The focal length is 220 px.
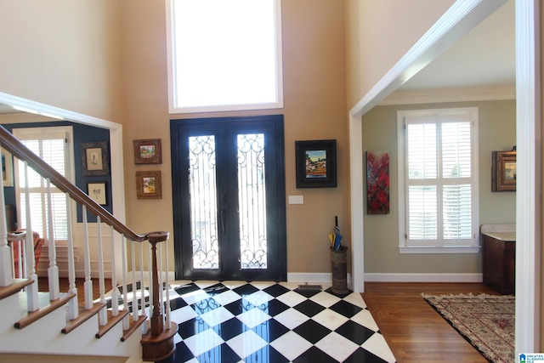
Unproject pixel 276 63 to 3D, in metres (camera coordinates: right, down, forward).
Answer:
(0.07, -1.65, 3.13)

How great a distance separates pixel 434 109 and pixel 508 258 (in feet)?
6.84

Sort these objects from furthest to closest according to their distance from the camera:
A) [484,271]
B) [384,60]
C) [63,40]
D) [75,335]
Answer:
[484,271], [63,40], [384,60], [75,335]

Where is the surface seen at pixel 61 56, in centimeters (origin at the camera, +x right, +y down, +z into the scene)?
(-226, -134, 241)

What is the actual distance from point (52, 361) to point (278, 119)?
3071 millimetres

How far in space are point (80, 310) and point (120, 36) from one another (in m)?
3.56

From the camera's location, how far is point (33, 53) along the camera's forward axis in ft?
6.99

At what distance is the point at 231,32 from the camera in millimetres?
3244

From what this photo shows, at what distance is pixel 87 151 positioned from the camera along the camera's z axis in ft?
11.2

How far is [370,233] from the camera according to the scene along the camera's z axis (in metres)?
3.22

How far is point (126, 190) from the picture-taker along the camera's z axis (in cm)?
331

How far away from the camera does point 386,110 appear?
314 cm

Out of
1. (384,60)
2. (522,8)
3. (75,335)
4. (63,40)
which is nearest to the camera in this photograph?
(522,8)

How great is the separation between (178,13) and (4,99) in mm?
2396

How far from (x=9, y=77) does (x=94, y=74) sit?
1.00 m

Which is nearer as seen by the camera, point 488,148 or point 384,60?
point 384,60

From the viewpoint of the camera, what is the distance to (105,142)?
11.1 feet

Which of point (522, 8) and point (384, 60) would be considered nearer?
point (522, 8)

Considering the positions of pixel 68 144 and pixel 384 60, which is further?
pixel 68 144

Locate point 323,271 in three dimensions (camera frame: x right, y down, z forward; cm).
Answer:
(73, 128, 318)

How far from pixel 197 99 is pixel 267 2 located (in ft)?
5.50

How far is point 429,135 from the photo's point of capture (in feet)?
10.2

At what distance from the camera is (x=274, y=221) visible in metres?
3.20
